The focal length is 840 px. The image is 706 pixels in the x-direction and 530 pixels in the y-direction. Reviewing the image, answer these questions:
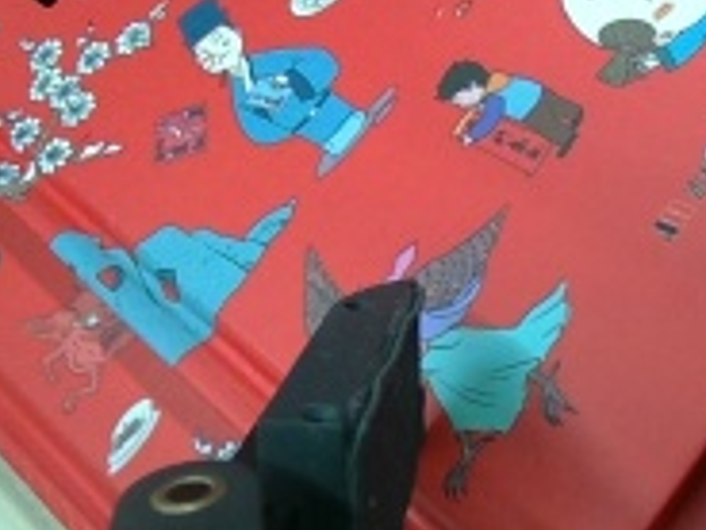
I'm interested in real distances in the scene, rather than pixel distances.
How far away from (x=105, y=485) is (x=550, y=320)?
8.1 centimetres

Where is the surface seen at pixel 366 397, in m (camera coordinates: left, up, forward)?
(-0.001, -0.011, 0.072)

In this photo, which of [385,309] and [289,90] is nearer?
[385,309]

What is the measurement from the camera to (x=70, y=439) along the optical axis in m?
0.151

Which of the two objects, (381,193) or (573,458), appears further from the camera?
(381,193)

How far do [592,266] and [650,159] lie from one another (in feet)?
0.051

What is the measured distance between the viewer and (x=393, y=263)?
0.112m

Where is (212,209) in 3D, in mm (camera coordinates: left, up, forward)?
(21, 9, 137)

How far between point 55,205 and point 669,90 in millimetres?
107

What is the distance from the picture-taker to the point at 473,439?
0.315ft

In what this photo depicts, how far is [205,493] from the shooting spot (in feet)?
0.216

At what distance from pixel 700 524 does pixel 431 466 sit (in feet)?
0.111

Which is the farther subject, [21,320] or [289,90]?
[21,320]

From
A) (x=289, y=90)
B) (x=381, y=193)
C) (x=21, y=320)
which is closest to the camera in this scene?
(x=381, y=193)

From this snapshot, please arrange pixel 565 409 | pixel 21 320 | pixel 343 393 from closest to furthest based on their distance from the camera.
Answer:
pixel 343 393, pixel 565 409, pixel 21 320

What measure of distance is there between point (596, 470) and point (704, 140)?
4.2 cm

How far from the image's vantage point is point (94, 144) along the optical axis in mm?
159

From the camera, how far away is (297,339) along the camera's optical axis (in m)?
0.117

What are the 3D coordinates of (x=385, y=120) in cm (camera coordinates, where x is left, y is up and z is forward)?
(-0.5, 2.1, 12.5)

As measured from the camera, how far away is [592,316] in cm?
9.4

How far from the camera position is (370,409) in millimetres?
71

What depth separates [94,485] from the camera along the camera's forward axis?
0.473ft
